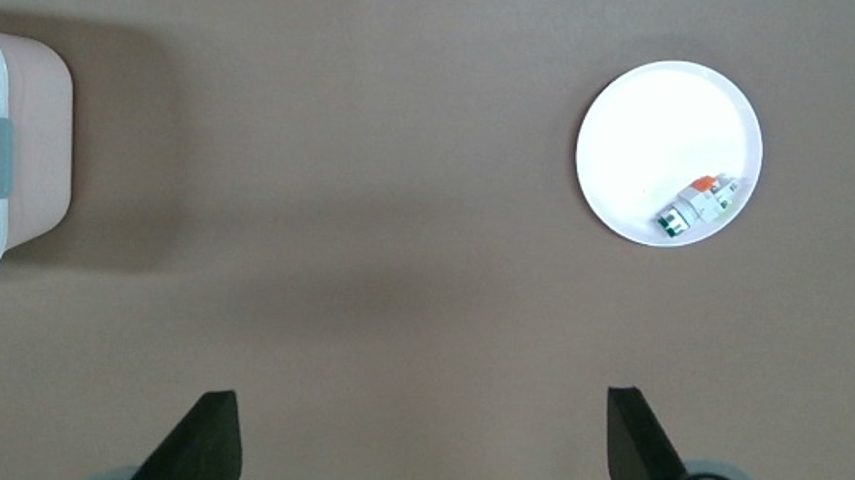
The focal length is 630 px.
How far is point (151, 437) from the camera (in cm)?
67.5
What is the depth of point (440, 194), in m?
0.64
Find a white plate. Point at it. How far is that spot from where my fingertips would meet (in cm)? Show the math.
Where the fingertips would meet: at (423, 401), depth: about 16.4 cm
White plate: at (671, 123), depth: about 62.5 cm
Ahead = object depth - fingertip depth = 62.5 - 16.4 = 46.1 cm
Right of the fingertips: about 21.8 cm
Down from the fingertips: about -11.0 cm
Straight-line distance = sqrt(ahead^2 + right^2 + down^2) = sqrt(46.1^2 + 21.8^2 + (-11.0)^2) = 52.2 cm
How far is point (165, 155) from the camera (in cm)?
63.7
